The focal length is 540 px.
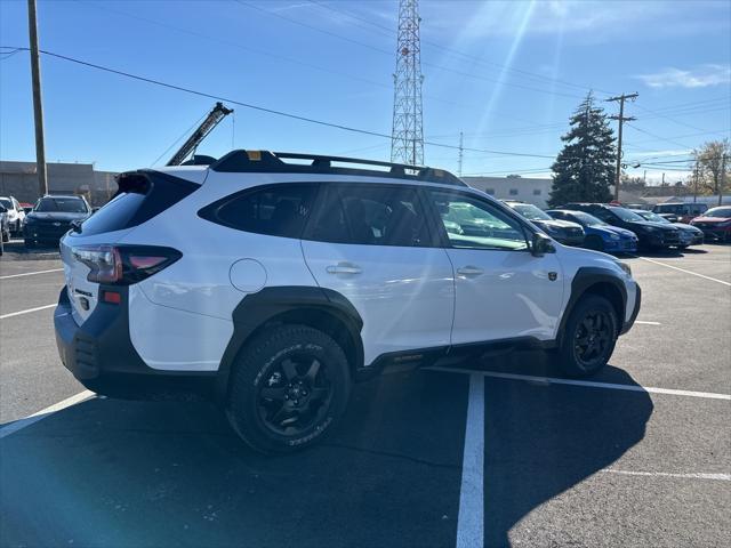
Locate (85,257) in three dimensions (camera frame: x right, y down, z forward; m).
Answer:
(-1.66, -0.10, 3.16)

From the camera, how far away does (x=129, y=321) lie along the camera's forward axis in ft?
9.65

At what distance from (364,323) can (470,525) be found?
4.54ft

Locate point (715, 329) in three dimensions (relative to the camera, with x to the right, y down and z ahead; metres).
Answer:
(4.76, 0.75, 7.29)

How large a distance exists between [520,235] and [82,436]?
3.69 metres

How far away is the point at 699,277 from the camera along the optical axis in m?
12.5

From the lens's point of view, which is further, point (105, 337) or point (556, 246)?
point (556, 246)

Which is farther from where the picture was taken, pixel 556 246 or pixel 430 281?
pixel 556 246

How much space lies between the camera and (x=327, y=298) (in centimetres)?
339

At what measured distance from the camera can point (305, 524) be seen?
279cm

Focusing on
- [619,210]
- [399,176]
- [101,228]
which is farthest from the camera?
[619,210]

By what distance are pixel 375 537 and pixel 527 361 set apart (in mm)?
3475

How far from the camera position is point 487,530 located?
9.11 feet

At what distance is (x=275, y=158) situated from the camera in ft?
11.8

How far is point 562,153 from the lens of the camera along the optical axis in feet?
160

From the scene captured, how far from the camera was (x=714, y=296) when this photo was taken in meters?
9.98

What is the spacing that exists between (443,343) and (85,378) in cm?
241

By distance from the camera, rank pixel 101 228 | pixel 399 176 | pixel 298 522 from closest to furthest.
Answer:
pixel 298 522 → pixel 101 228 → pixel 399 176

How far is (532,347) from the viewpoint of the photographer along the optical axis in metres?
4.70

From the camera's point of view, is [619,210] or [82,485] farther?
[619,210]

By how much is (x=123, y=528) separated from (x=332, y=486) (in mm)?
1128

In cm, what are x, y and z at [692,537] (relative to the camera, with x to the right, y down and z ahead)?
(168, 135, 275)

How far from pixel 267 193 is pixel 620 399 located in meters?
3.47
